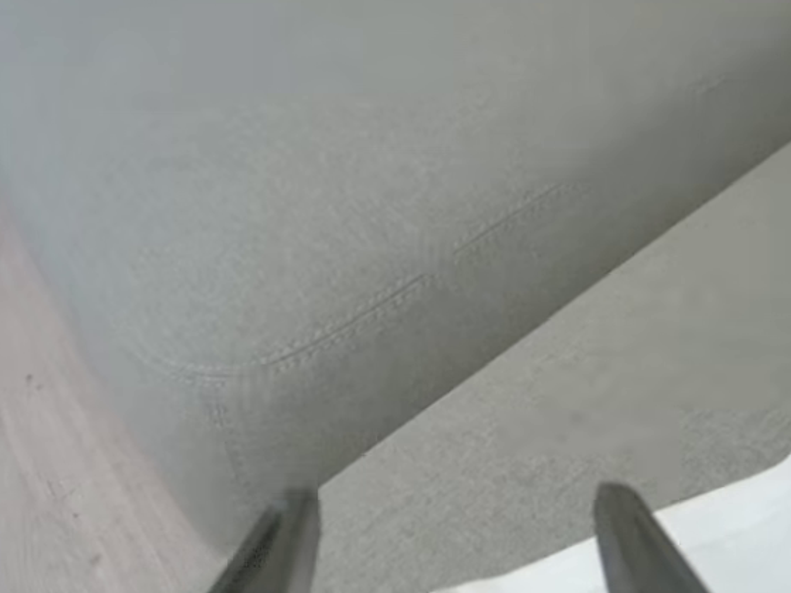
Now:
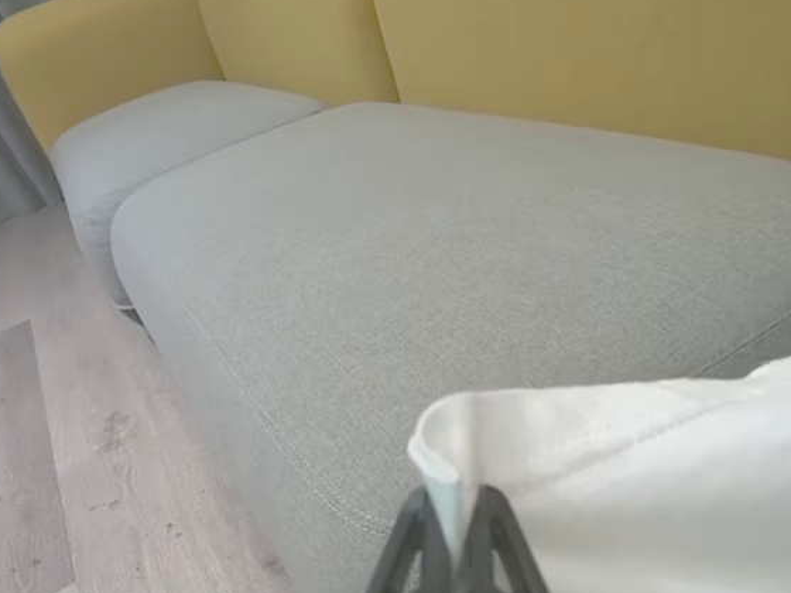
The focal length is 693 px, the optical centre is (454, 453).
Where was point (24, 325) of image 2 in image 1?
out of view
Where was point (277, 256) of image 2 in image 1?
[88, 54]
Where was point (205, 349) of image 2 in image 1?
[10, 172]
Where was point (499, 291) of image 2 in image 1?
[332, 92]
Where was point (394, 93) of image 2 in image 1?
out of view
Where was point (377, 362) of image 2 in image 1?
[189, 180]
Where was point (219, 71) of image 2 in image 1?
out of view
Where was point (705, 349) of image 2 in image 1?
[557, 160]
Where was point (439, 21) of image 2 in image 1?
out of view
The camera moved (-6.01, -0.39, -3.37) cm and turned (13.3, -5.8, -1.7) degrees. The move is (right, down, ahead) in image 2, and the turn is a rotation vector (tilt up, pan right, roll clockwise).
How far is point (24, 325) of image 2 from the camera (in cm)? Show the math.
Match in image 1: out of view, so can't triangulate
Depth: about 180.1 cm
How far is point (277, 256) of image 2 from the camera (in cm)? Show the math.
Match in image 1: (88, 54)
Lens distortion: too large to triangulate
Depth: about 69.3 cm
